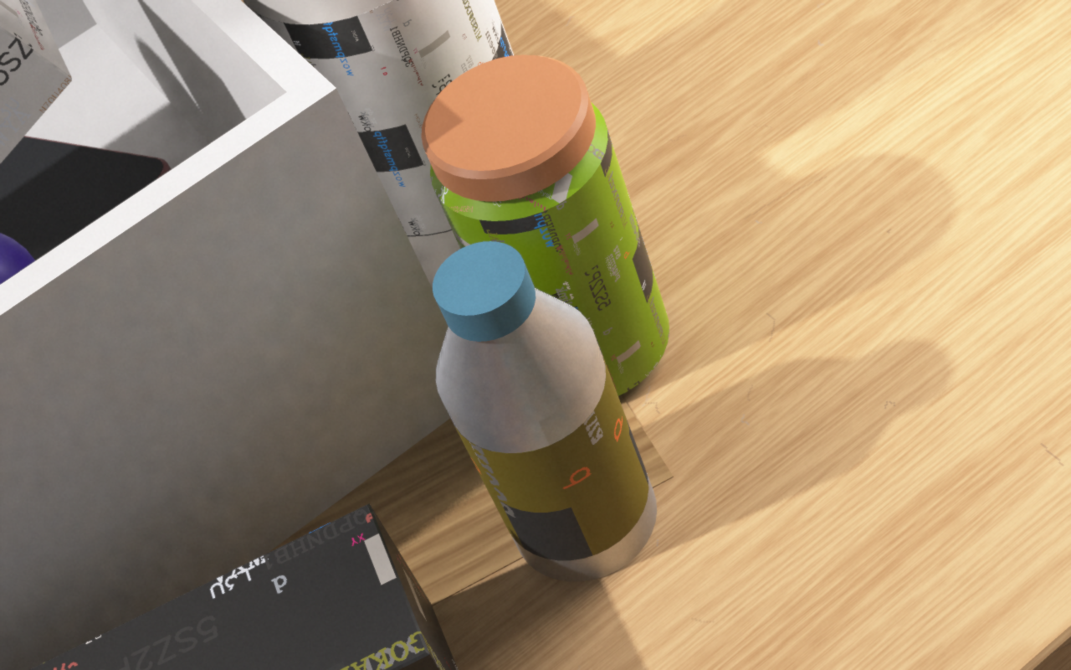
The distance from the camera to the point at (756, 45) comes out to 762 mm.
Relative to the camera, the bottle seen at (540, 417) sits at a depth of 535 mm.
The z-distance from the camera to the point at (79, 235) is 537 mm.
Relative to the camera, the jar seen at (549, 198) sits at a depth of 569 mm.
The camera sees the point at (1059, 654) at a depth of 552 mm.
